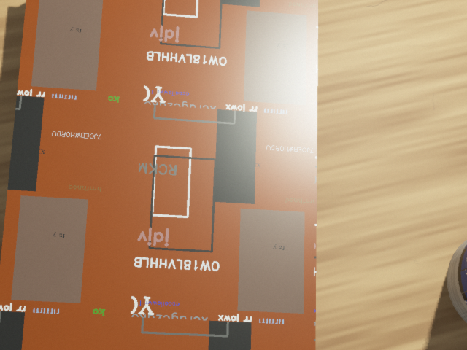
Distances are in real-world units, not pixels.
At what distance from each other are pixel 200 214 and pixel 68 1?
112 millimetres

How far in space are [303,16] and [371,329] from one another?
0.474ft

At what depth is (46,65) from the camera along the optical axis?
41.5 centimetres

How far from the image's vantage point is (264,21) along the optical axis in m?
0.432

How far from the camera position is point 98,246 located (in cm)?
39.6

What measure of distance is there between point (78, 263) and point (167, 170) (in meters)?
0.054

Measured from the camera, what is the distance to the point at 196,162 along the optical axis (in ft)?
1.348

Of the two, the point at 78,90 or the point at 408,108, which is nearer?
the point at 78,90

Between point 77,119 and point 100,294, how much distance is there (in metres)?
0.076

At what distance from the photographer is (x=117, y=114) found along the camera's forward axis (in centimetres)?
41.2

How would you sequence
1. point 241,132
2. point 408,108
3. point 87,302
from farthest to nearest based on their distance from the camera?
point 408,108, point 241,132, point 87,302

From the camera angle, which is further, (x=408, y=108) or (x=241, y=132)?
(x=408, y=108)

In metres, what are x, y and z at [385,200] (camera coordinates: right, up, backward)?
(0.071, -0.012, -0.445)

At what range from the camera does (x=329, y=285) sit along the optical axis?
1.414ft

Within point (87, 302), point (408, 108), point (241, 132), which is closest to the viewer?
point (87, 302)

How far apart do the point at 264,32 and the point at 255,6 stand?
13mm

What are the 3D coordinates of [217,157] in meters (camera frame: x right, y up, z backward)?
(-0.007, 0.008, -0.413)

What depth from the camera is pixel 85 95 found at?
0.413 metres

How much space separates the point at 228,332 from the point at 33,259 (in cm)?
8.5

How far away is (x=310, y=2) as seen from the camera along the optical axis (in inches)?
17.23

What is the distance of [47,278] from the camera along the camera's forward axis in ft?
1.281

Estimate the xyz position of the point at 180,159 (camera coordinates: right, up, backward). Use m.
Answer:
(-0.023, 0.007, -0.410)
